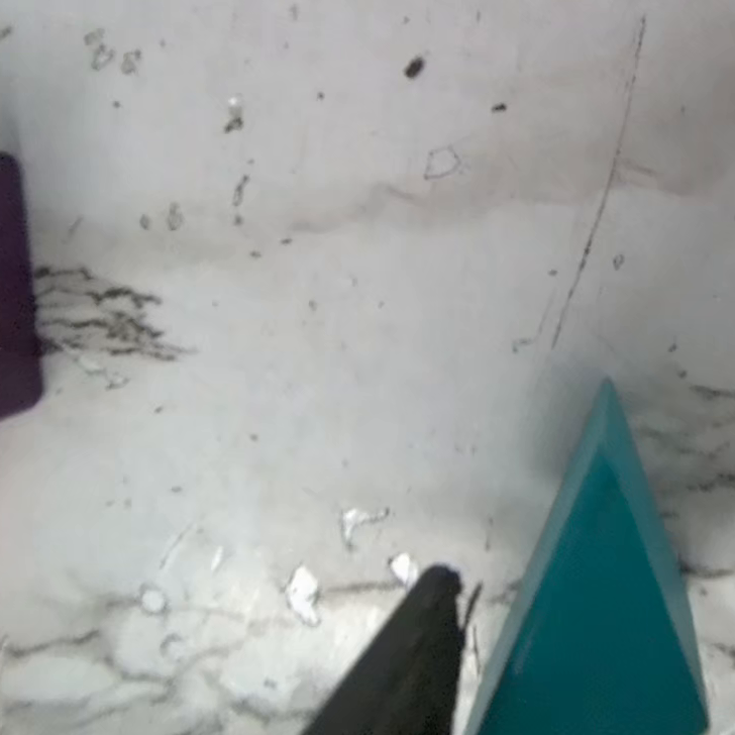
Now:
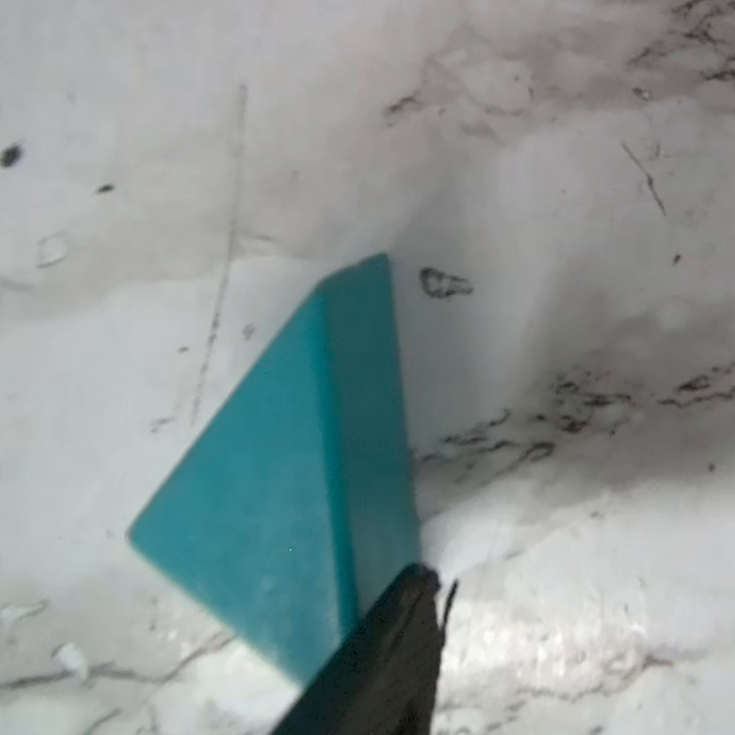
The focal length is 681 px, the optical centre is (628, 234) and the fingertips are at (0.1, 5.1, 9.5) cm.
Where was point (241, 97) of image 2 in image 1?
[640, 30]
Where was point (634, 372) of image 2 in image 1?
out of view
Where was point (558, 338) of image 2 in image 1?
out of view
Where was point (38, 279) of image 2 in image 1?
[423, 189]
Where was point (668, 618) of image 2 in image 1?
out of view
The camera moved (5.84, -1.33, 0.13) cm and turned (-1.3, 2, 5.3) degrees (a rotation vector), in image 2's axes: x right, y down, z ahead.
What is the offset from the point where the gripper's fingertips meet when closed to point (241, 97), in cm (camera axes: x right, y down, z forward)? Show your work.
Same point in image 1: (640, 30)
Lens distortion: small
Corrected for the turn = (640, 30) rotated by (1.3, -2, -5.3) degrees = (597, 14)
Shift in x = 597 - 241 = 356 px
Pixels from centre = 597 - 628 = -31 px
Depth = (focal length * move right - pixels from centre * move ahead) / shift = (681 * 5.84 - (-31) * 0.13) / 356 = (3977.04 - (-4.03)) / 356 = 3981.07 / 356 = 11.2 cm
Right of the camera: about -6.4 cm
Down from the camera: about -2.1 cm
Offset = (right, down, depth) - fingertips = (-6.4, -2.1, 11.2) - (0.1, 5.1, 9.5) = (-6.5, -7.2, 1.7) cm
Is that point where the fingertips would close? no
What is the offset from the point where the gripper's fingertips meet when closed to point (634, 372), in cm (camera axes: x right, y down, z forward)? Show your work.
Same point in image 1: out of view, so can't triangulate
Estimated depth: about 11.7 cm
Right of the camera: about 0.1 cm
Down from the camera: about 2.2 cm
Offset = (right, down, depth) - fingertips = (0.1, 2.2, 11.7) - (0.1, 5.1, 9.5) = (0.0, -2.9, 2.2) cm
Is that point where the fingertips would close? no
